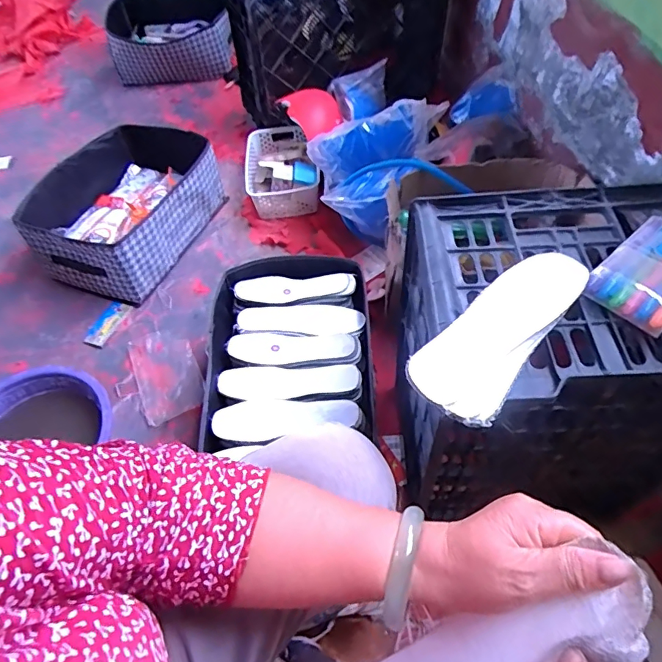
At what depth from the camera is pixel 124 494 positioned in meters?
0.31

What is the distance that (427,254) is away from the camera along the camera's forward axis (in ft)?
1.73

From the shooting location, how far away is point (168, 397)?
0.99m

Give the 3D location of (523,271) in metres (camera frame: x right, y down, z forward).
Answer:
(0.198, -0.061, 0.493)

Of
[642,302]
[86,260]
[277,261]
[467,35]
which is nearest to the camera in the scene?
[642,302]

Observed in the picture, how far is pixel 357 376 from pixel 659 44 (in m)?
0.66

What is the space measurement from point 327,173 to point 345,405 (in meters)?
0.61

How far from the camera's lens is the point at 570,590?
0.876 ft

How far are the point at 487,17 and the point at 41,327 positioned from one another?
1.38 meters

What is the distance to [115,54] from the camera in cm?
181.4

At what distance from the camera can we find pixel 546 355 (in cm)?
45.8

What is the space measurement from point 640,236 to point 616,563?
0.38 m

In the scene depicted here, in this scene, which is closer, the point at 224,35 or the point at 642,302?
the point at 642,302

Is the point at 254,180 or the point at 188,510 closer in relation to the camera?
the point at 188,510

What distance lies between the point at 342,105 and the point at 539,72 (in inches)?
19.41

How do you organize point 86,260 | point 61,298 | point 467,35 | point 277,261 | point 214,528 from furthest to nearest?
point 467,35 > point 61,298 > point 86,260 > point 277,261 > point 214,528

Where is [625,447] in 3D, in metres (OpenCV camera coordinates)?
(0.354, 0.140, 0.575)

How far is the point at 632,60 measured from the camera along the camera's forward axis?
75.4 centimetres

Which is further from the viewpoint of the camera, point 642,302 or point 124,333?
point 124,333

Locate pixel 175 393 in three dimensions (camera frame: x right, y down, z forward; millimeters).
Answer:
(-320, 129, 987)

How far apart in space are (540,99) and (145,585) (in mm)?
1152

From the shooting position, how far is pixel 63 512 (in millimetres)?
265

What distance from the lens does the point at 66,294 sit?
121.5 centimetres
